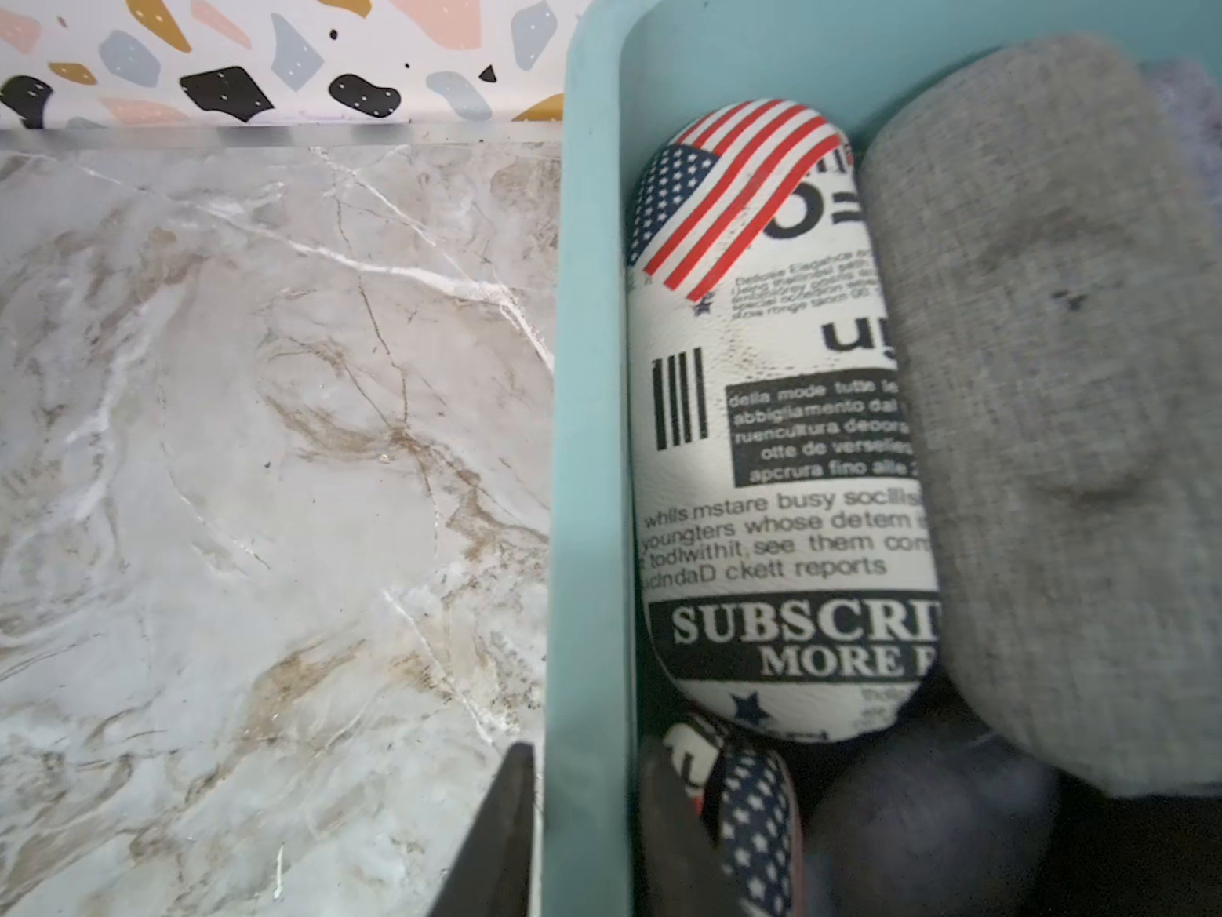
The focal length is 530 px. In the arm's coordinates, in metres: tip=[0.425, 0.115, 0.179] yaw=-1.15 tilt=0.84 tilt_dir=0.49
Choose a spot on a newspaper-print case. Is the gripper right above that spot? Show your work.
Newspaper-print case: at (763, 456)
Going straight down, the gripper lands at: (589, 769)
Gap right in the picture ≈ 0.036 m
Gap up in the picture ≈ 0.055 m
Picture right, in the arm's axes = (cos(yaw), sin(yaw)) = (cos(-1.15), sin(-1.15)) = (0.408, -0.913)
Picture up, in the arm's axes = (-sin(yaw), cos(yaw)) = (0.913, 0.408)
Move = gap right · picture right + gap up · picture up = 0.036 · (0.408, -0.913) + 0.055 · (0.913, 0.408) = (0.065, -0.010) m
New position = tip + move = (0.425, 0.115) + (0.065, -0.010) = (0.490, 0.105) m
Length of the move = √(0.065² + (-0.010)²) = 0.066 m
Lined up (within 0.02 m)? 0.066 ≥ 0.02, so no
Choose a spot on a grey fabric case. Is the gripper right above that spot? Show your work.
Grey fabric case: at (1116, 425)
Going straight down, the gripper lands at: (589, 769)
Gap right in the picture ≈ 0.096 m
Gap up in the picture ≈ 0.055 m
Picture right, in the arm's axes = (cos(yaw), sin(yaw)) = (cos(-1.15), sin(-1.15)) = (0.408, -0.913)
Picture up, in the arm's axes = (-sin(yaw), cos(yaw)) = (0.913, 0.408)
Move = gap right · picture right + gap up · picture up = 0.096 · (0.408, -0.913) + 0.055 · (0.913, 0.408) = (0.089, -0.065) m
New position = tip + move = (0.425, 0.115) + (0.089, -0.065) = (0.514, 0.050) m
Length of the move = √(0.089² + (-0.065)²) = 0.110 m
Lined up (within 0.02 m)? 0.110 ≥ 0.02, so no
